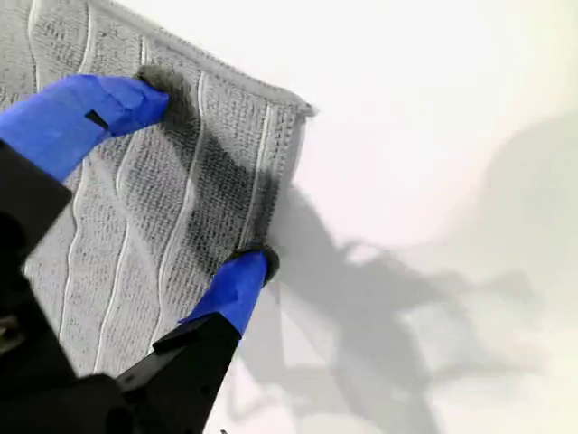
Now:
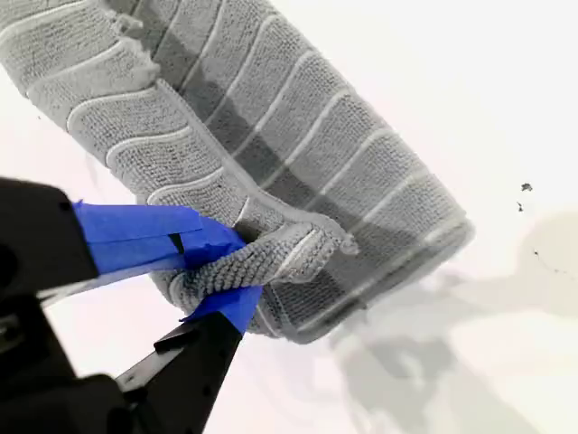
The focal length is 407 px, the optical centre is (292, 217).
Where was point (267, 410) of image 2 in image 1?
out of view
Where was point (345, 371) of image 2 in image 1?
out of view
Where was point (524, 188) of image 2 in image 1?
out of view
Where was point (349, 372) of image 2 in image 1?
out of view
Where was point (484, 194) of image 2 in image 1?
out of view
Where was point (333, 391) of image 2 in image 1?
out of view
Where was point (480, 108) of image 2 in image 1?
hidden
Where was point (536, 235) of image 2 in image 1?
out of view
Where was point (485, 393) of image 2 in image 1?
out of view
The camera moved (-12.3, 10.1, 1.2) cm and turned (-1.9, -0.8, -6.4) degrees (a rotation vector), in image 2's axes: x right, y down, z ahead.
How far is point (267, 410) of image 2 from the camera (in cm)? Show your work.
In image 1: out of view, so can't triangulate
Estimated depth ≈ 22.7 cm
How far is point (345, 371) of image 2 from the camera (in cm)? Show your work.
In image 1: out of view, so can't triangulate
Estimated depth ≈ 20.3 cm
